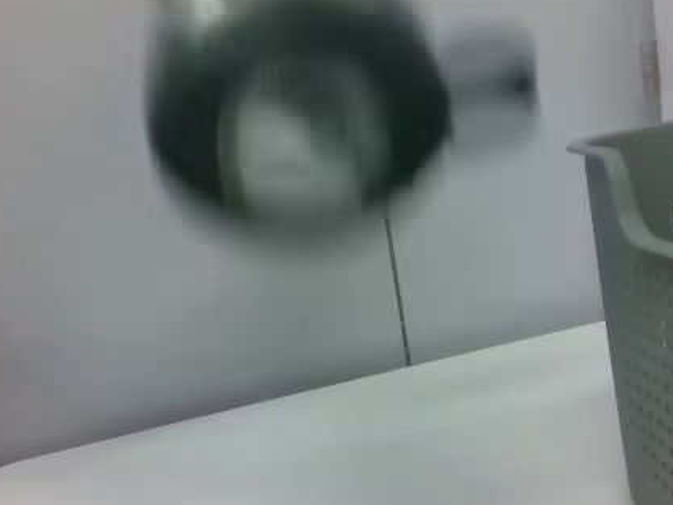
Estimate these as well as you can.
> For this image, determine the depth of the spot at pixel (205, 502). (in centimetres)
roughly 61.1 centimetres
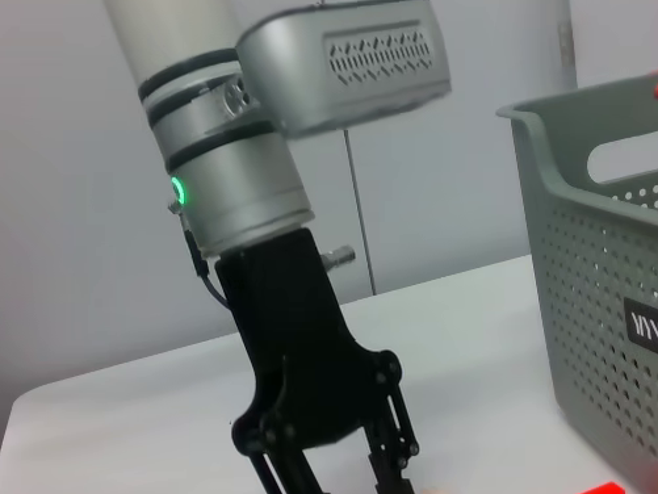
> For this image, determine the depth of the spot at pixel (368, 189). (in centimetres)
roughly 81.0 centimetres
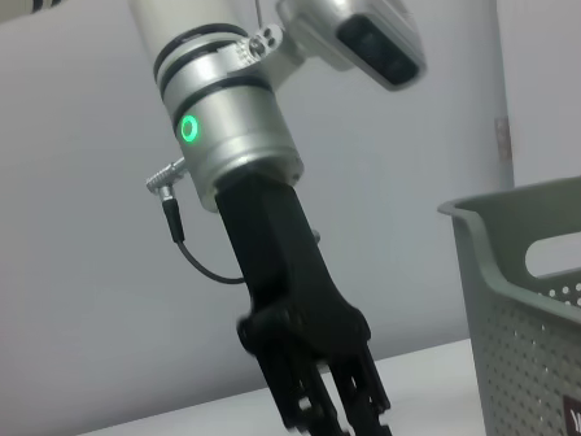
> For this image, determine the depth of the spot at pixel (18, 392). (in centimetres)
roughly 75.8 centimetres
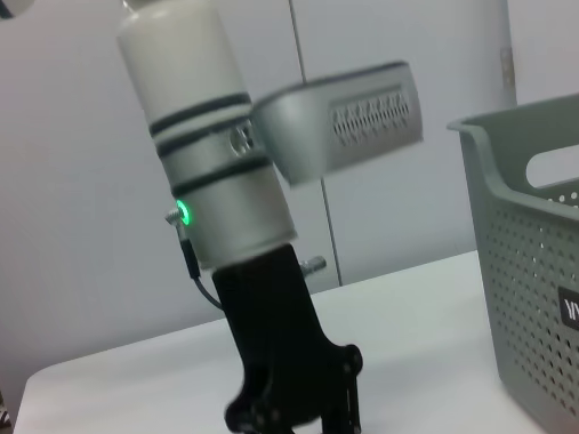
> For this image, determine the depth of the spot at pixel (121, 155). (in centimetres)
roughly 74.9 centimetres
